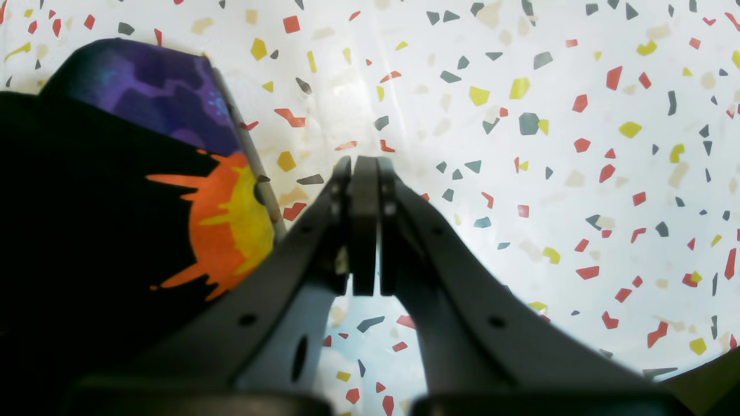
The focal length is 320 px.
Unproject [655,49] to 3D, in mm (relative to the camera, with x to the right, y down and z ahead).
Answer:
(175, -97, 191)

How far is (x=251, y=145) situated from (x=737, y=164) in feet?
1.02

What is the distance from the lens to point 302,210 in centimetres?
20.7

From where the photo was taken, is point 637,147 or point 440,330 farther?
point 637,147

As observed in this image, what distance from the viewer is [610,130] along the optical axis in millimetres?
196

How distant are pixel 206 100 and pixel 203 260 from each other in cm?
9.9

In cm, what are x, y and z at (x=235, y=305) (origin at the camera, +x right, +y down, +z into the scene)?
(-2.6, 1.9, 6.2)

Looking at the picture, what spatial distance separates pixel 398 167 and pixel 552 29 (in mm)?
125

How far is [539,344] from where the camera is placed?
5.3 cm

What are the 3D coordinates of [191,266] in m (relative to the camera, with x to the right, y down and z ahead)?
(-0.112, 0.036, 0.199)

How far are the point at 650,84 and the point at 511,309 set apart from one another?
21.9 centimetres

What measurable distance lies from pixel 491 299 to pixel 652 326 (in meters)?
0.23

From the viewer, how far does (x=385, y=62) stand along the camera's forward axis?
7.75 inches

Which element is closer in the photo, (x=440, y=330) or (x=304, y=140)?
(x=440, y=330)

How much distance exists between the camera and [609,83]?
0.636 feet

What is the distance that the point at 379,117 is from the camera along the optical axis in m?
0.20

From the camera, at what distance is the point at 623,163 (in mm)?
198

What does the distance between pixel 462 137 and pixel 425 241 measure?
0.14 m

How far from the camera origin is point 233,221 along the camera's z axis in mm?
196

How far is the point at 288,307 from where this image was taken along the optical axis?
0.06 metres

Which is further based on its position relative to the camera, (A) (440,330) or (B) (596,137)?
(B) (596,137)
